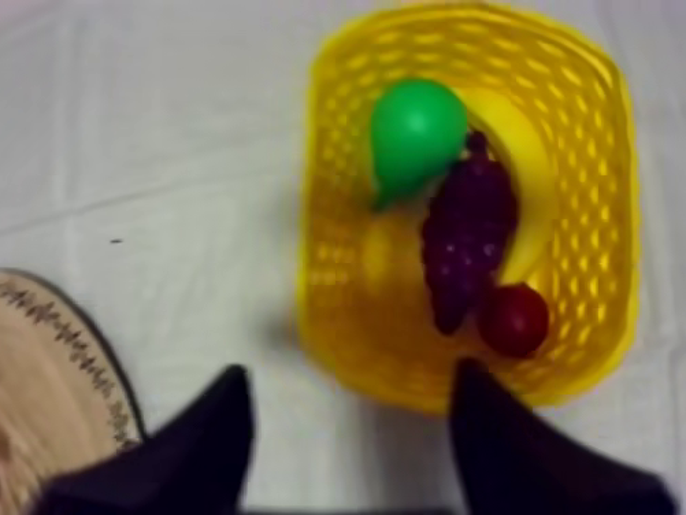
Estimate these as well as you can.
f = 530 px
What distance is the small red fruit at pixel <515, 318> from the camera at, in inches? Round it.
From where the picture was taken, the small red fruit at pixel <515, 318> is about 12 inches away.
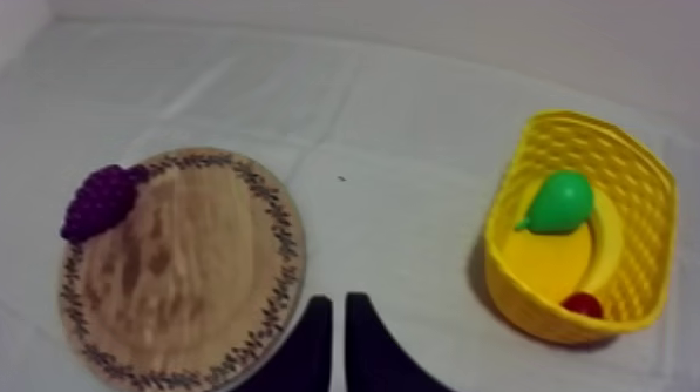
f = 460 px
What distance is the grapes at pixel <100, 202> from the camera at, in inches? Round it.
From where the picture was taken, the grapes at pixel <100, 202> is about 19 inches away.
